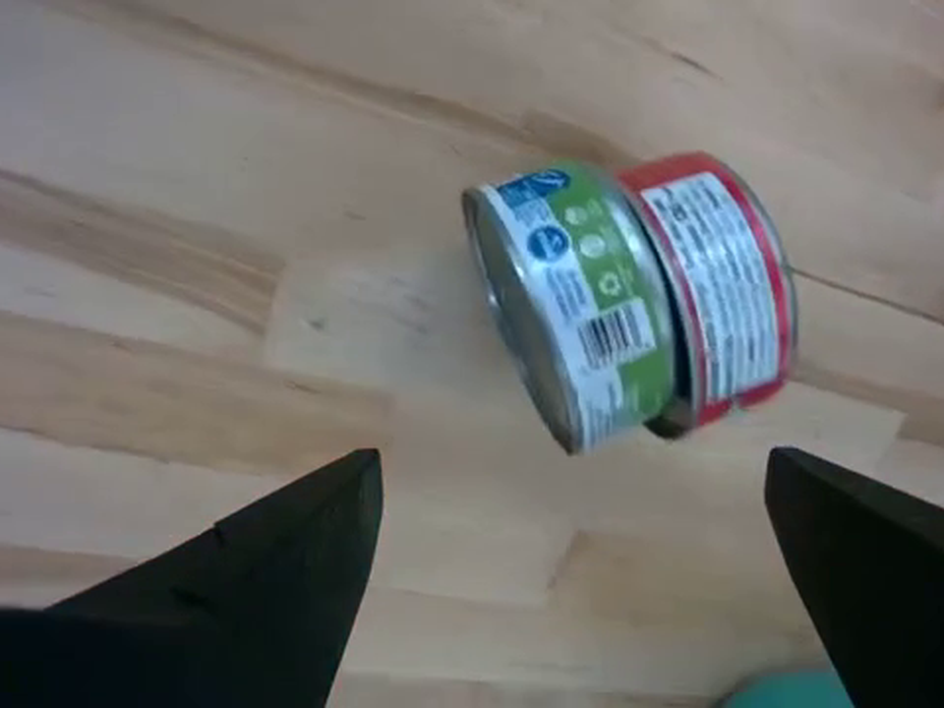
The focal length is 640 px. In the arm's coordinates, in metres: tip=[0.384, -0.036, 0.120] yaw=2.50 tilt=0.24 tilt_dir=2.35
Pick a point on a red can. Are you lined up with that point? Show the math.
Red can: at (705, 219)
Spot straight below the gripper: (464, 280)
Error right in the image ≈ 0.055 m
Error up in the image ≈ 0.030 m
Image right, in the arm's axes = (cos(yaw), sin(yaw)) = (cos(2.50), sin(2.50)) = (-0.801, 0.598)
Image up, in the arm's axes = (-sin(yaw), cos(yaw)) = (-0.598, -0.801)
Move = error right × image right + error up × image up = 0.055 × (-0.801, 0.598) + 0.030 × (-0.598, -0.801) = (-0.062, 0.009) m
Target = tip + move = (0.384, -0.036) + (-0.062, 0.009) = (0.322, -0.027) m
Distance to move = √((-0.062)² + 0.009²) = 0.063 m
Lined up (within 0.02 m)? 0.063 ≥ 0.02, so no
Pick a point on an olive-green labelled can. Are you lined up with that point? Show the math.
Olive-green labelled can: at (565, 256)
Spot straight below the gripper: (464, 280)
Error right in the image ≈ 0.015 m
Error up in the image ≈ 0.024 m
Image right, in the arm's axes = (cos(yaw), sin(yaw)) = (cos(2.50), sin(2.50)) = (-0.801, 0.598)
Image up, in the arm's axes = (-sin(yaw), cos(yaw)) = (-0.598, -0.801)
Move = error right × image right + error up × image up = 0.015 × (-0.801, 0.598) + 0.024 × (-0.598, -0.801) = (-0.026, -0.010) m
Target = tip + move = (0.384, -0.036) + (-0.026, -0.010) = (0.358, -0.046) m
Distance to move = √((-0.026)² + (-0.010)²) = 0.028 m
Lined up (within 0.02 m)? 0.028 ≥ 0.02, so no
